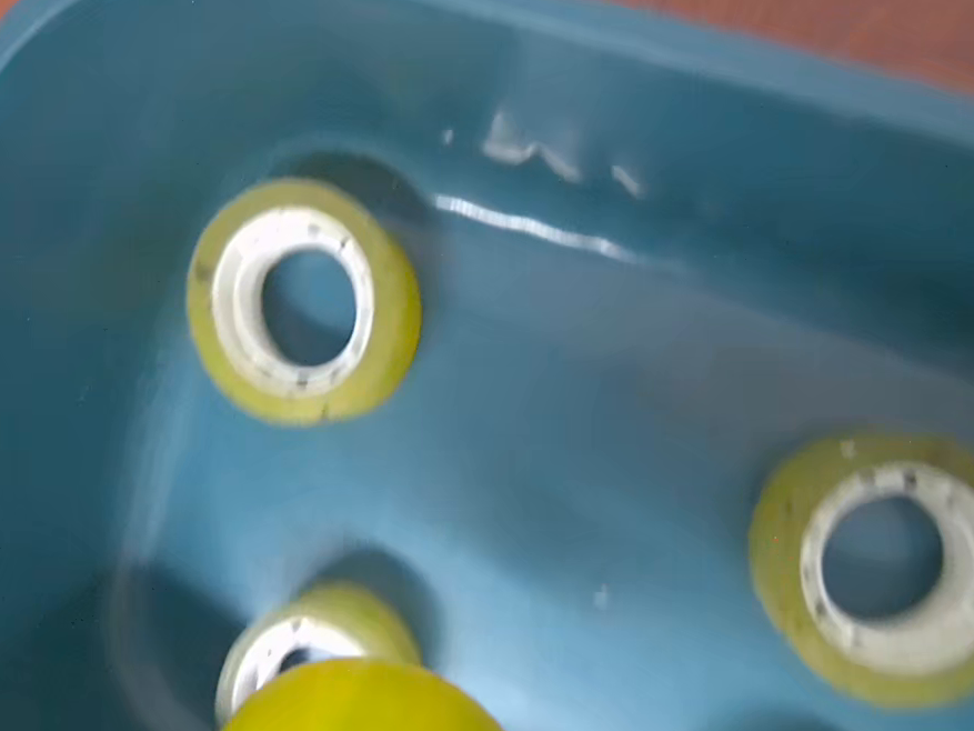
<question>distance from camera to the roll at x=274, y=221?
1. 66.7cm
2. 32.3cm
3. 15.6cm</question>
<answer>3</answer>
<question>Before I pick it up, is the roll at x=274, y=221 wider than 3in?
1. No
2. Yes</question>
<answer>1</answer>
